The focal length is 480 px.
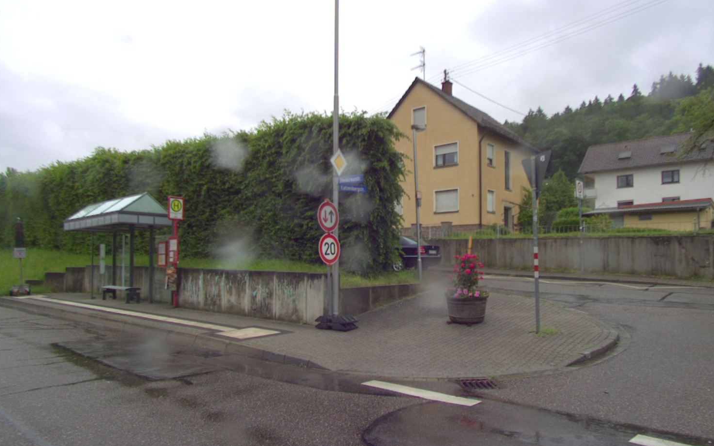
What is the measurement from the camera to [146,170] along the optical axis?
18388mm

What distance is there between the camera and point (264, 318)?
421 inches

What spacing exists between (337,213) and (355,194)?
187 centimetres

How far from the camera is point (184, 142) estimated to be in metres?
18.1

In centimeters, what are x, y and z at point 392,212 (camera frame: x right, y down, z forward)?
(87, -26, 1212)

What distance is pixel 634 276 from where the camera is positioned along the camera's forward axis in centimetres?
1525

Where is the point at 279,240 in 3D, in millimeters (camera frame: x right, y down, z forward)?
(-2216, 489, 13763)

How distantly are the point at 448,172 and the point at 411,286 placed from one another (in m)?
18.4

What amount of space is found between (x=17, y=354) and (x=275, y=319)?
15.4 feet

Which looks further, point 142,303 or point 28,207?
point 28,207

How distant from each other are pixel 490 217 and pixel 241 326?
855 inches

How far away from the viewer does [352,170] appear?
454 inches

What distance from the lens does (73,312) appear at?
1304 centimetres

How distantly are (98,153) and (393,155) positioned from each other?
1548 centimetres

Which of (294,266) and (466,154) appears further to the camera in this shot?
(466,154)

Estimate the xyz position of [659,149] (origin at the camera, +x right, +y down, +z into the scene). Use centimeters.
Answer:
(3347, -789, 5413)

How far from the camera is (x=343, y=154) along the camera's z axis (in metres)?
9.84

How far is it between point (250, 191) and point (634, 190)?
169ft

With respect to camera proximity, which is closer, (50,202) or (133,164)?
(133,164)

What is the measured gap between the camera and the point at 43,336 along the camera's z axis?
372 inches

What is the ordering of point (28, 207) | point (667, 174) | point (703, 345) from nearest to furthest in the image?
1. point (703, 345)
2. point (28, 207)
3. point (667, 174)

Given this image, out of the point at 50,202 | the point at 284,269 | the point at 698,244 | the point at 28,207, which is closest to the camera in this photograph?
the point at 284,269

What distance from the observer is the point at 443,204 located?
96.6ft
